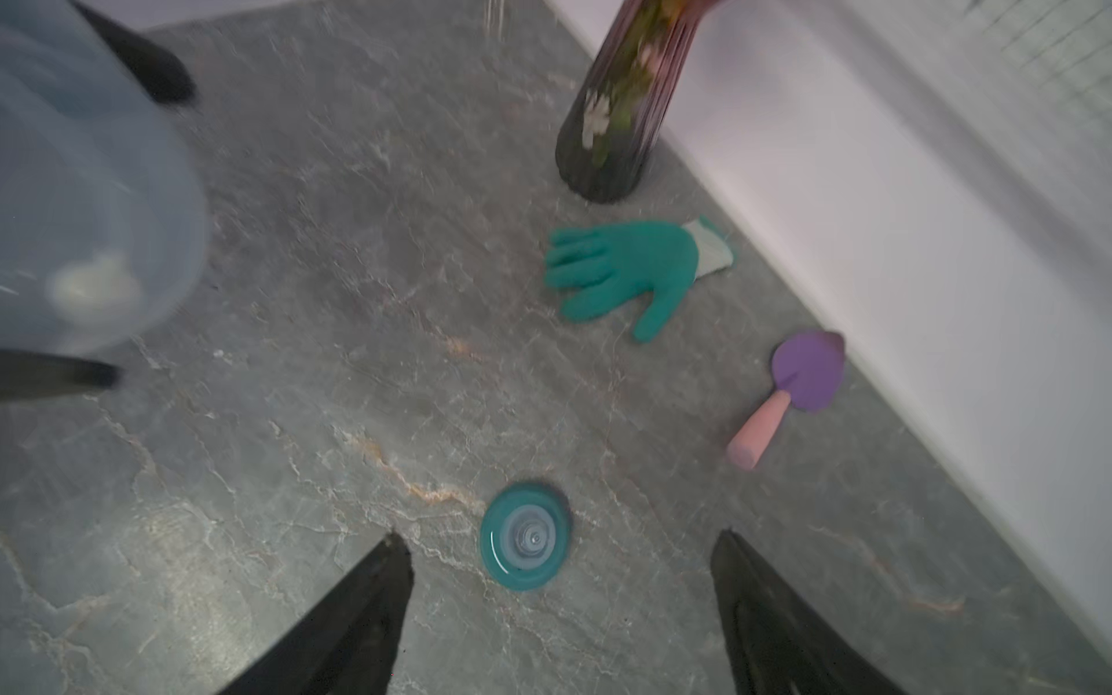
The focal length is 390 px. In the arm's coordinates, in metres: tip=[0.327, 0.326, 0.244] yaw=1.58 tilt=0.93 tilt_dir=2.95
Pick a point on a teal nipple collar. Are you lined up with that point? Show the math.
Teal nipple collar: pixel (526, 537)
Where the gripper would land if lowered straight down: (487, 543)
Gap right in the picture: about 0.027 m
Gap up in the picture: about 0.004 m
Picture right, in the arm's axes = (cos(yaw), sin(yaw)) = (cos(1.58), sin(1.58)) = (-0.009, 1.000)
Picture up, in the arm's axes = (-sin(yaw), cos(yaw)) = (-1.000, -0.009)
Move = gap right * picture right + gap up * picture up = 0.027 * (-0.009, 1.000) + 0.004 * (-1.000, -0.009) = (-0.004, 0.027) m
New position = tip + move = (0.327, 0.326) + (-0.004, 0.027) = (0.323, 0.353) m
Distance to move = sqrt((-0.004)^2 + 0.027^2) = 0.027 m
Lined up (within 0.02 m)? 0.027 >= 0.02, so no
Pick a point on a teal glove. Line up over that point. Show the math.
Teal glove: pixel (626, 274)
Where the gripper would land if lowered straight down: (487, 543)
Gap right in the picture: about 0.119 m
Gap up in the picture: about 0.228 m
Picture right, in the arm's axes = (cos(yaw), sin(yaw)) = (cos(1.58), sin(1.58)) = (-0.009, 1.000)
Picture up, in the arm's axes = (-sin(yaw), cos(yaw)) = (-1.000, -0.009)
Move = gap right * picture right + gap up * picture up = 0.119 * (-0.009, 1.000) + 0.228 * (-1.000, -0.009) = (-0.229, 0.117) m
New position = tip + move = (0.327, 0.326) + (-0.229, 0.117) = (0.098, 0.443) m
Distance to move = sqrt((-0.229)^2 + 0.117^2) = 0.257 m
Lined up before the move (within 0.02 m)? 0.257 >= 0.02, so no
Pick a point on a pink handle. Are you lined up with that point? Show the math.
Pink handle: pixel (760, 430)
Where the gripper would land if lowered straight down: (487, 543)
Gap right in the picture: about 0.235 m
Gap up in the picture: about 0.086 m
Picture right, in the arm's axes = (cos(yaw), sin(yaw)) = (cos(1.58), sin(1.58)) = (-0.009, 1.000)
Picture up, in the arm's axes = (-sin(yaw), cos(yaw)) = (-1.000, -0.009)
Move = gap right * picture right + gap up * picture up = 0.235 * (-0.009, 1.000) + 0.086 * (-1.000, -0.009) = (-0.088, 0.234) m
New position = tip + move = (0.327, 0.326) + (-0.088, 0.234) = (0.239, 0.560) m
Distance to move = sqrt((-0.088)^2 + 0.234^2) = 0.250 m
Lined up (within 0.02 m)? 0.250 >= 0.02, so no
